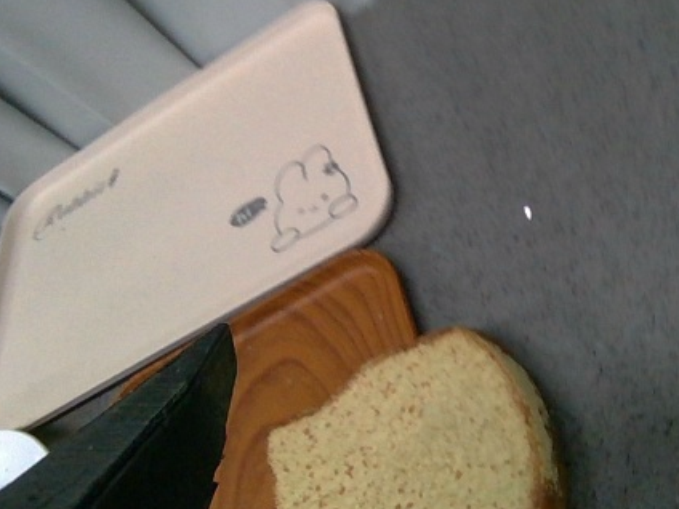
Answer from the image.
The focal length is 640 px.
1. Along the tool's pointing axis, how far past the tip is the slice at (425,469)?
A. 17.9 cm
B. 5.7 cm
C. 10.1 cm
C
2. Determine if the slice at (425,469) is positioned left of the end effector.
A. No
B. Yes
B
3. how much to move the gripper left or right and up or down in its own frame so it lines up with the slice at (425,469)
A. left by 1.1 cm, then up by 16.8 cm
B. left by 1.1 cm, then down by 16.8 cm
B
